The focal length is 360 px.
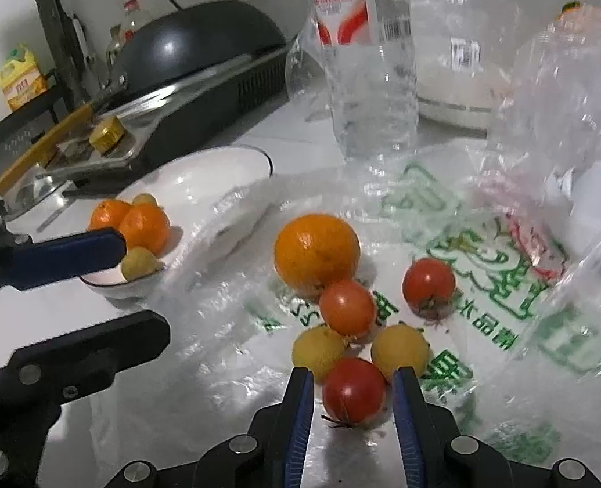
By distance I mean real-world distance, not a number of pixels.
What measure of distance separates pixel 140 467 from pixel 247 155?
27.0 centimetres

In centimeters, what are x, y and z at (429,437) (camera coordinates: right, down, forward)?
(3.1, 4.7, 7.4)

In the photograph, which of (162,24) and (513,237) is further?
(162,24)

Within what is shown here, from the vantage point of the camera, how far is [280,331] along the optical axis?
0.604 feet

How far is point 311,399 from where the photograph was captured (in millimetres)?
106

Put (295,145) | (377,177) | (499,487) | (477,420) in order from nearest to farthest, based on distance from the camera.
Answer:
(499,487) < (477,420) < (377,177) < (295,145)

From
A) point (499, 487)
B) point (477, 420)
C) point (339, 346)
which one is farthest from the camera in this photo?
point (339, 346)

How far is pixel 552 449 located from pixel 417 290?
95mm

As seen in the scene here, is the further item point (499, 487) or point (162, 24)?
point (162, 24)

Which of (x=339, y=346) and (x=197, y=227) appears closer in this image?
(x=339, y=346)

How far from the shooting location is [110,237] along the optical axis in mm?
137

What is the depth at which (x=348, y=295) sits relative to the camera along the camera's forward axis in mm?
160

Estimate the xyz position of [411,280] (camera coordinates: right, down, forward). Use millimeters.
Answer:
(52, 17, 162)

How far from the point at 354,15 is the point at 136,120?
0.869ft

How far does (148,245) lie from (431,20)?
31.8 centimetres

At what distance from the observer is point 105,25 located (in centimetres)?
77.9

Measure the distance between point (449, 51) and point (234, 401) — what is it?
334 millimetres

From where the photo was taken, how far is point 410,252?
0.20 metres

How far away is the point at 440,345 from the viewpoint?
6.04 inches

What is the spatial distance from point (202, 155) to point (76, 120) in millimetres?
255

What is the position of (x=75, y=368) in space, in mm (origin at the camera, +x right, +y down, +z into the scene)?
(-66, 33, 84)

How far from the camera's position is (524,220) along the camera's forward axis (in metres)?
0.16

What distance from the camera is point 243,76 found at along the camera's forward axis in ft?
1.41
